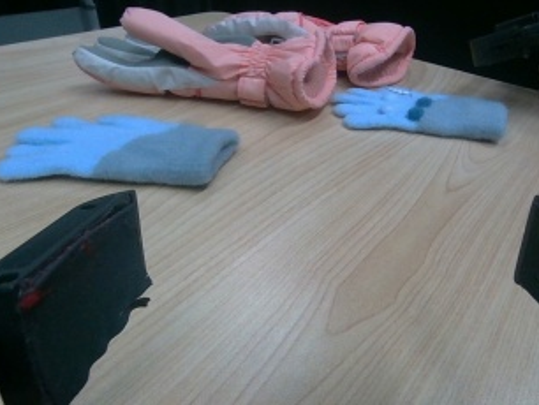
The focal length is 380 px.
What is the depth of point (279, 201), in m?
0.21
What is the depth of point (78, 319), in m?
0.07
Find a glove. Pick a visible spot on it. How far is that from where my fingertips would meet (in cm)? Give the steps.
Where the fingertips would meet: pixel (326, 219), depth ≈ 11.4 cm
Glove: pixel (127, 148), depth ≈ 22.8 cm
Forward = object depth − fingertip depth = 22.8 − 11.4 = 11.4 cm
Right of the fingertips ≈ -10.9 cm
Down from the fingertips ≈ -3.5 cm
Distance = √(forward² + right² + down²) = √(11.4² + (-10.9)² + (-3.5)²) = 16.2 cm
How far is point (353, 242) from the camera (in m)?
0.19
